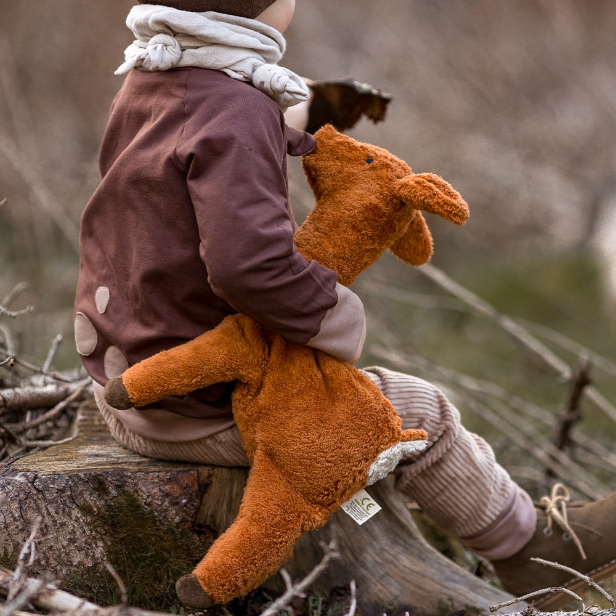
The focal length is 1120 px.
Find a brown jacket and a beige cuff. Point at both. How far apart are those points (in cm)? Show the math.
Brown jacket: at (198, 231), depth ≈ 99.0 cm
Beige cuff: at (342, 328), depth ≈ 101.0 cm
Difference across the image ≈ 15.4 cm
Depth difference = 101.0 − 99.0 = 2.0 cm
Distance = √(difference across the image² + depth difference²) = √(15.4² + 2.0²) = 15.5 cm
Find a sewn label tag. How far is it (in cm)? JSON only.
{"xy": [361, 507], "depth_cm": 107.0}
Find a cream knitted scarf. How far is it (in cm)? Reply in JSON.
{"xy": [211, 48], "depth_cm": 97.8}
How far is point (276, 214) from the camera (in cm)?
94.5
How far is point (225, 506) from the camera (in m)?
1.11
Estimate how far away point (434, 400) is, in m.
1.15
